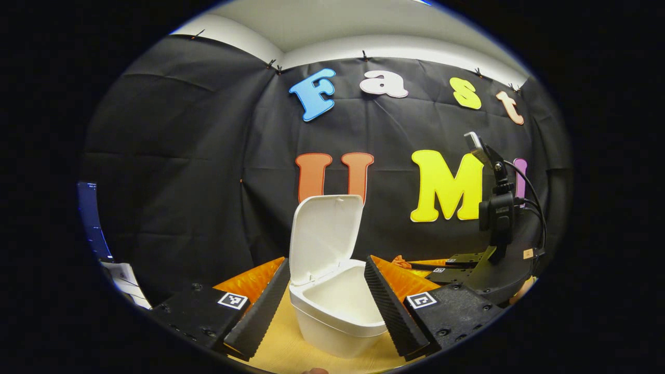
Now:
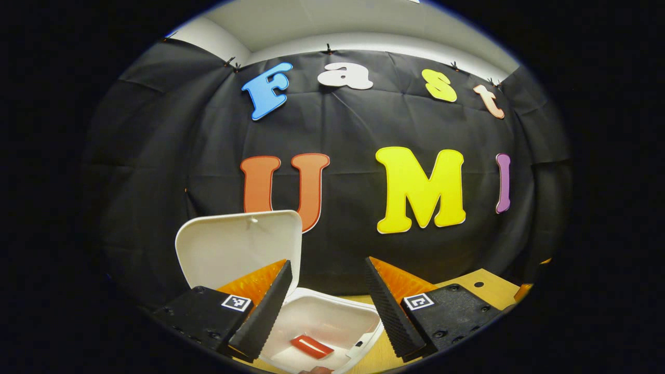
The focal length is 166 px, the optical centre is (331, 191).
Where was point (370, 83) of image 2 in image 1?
[405, 91]
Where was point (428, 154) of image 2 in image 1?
[455, 156]
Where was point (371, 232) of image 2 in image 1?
[405, 220]
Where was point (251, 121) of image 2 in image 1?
[303, 122]
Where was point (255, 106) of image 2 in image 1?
[305, 109]
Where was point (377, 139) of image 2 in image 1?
[413, 142]
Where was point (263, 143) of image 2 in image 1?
[315, 142]
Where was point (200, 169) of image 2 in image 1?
[255, 161]
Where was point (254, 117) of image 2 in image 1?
[306, 119]
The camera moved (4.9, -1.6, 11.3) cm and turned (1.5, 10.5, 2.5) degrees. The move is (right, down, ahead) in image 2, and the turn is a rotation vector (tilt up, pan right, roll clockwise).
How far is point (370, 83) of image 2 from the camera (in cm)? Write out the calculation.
Match in image 1: (405, 91)
Lens distortion: too large to triangulate
Estimated depth ≈ 54.8 cm
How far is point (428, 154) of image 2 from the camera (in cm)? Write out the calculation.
Match in image 1: (455, 156)
Lens distortion: too large to triangulate
Estimated depth ≈ 49.9 cm
